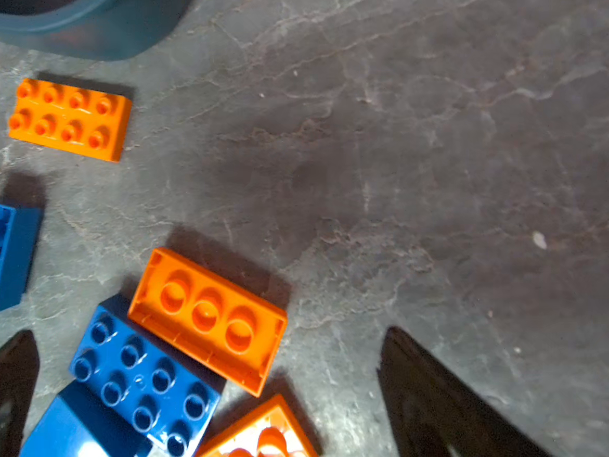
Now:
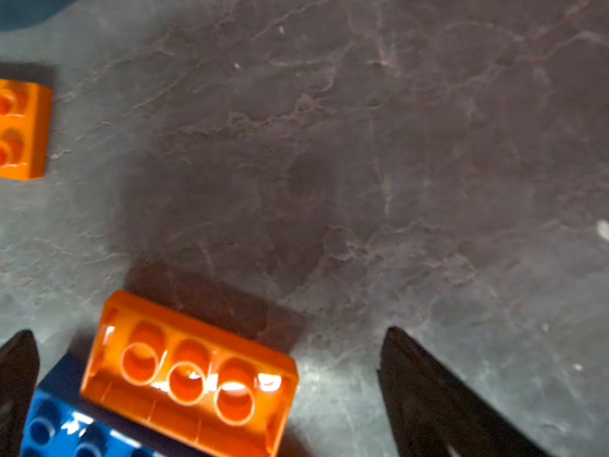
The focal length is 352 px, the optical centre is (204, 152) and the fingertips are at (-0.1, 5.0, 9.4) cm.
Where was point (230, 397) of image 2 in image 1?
[236, 336]
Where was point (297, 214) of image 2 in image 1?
[297, 205]
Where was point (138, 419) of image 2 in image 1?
[166, 339]
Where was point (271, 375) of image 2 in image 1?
[267, 321]
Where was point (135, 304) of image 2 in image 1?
[174, 257]
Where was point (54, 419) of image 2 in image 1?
[109, 327]
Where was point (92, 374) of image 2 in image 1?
[137, 302]
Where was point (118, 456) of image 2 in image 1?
[151, 359]
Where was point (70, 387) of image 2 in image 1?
[120, 310]
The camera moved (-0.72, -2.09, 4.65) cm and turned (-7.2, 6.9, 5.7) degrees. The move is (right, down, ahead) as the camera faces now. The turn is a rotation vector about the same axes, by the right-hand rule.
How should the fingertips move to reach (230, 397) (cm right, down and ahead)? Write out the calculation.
Same point in image 1: (236, 336)
Lens distortion: small
With the camera's turn undone = (236, 336) rotated by (7.2, -6.9, -5.7) degrees = (208, 280)
Shift in y = 280 − 397 = -117 px
Pixels from centre = 280 − 152 = 128 px
Depth = (focal length × move down − pixels from centre × move ahead) ÷ shift = (352 × (-2.09) − 128 × 4.65) ÷ (-117) = (-735.68 − 595.2) ÷ (-117) = -1330.88 ÷ (-117) = 11.4 cm
Right of the camera ≈ 0.9 cm
Down from the camera ≈ 7.5 cm
From the fingertips = (right, down, depth) − fingertips = (0.9, 7.5, 11.4) − (-0.1, 5.0, 9.4) = (1.0, 2.5, 2.0) cm
Between the fingers? no
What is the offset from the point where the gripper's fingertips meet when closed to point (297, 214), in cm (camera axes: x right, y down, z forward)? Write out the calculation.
Same point in image 1: (297, 205)
Lens distortion: small
With the camera's turn undone = (297, 205) rotated by (7.2, -6.9, -5.7) degrees = (255, 153)
Shift in y = 153 − 214 = -61 px
Pixels from centre = 153 − 152 = 1 px
Depth = (focal length × move down − pixels from centre × move ahead) ÷ shift = (352 × (-2.09) − 1 × 4.65) ÷ (-61) = (-735.68 − 4.65) ÷ (-61) = -740.33 ÷ (-61) = 12.1 cm
Right of the camera = (x − centre x) × depth ÷ focal length = (297 − 204) × 12.1 ÷ 352 = 3.2 cm
Down from the camera = (y − centre y) × depth ÷ focal length = (214 − 152) × 12.1 ÷ 352 = 2.1 cm
From the fingertips = (right, down, depth) − fingertips = (3.2, 2.1, 12.1) − (-0.1, 5.0, 9.4) = (3.3, -2.9, 2.7) cm
Between the fingers? no
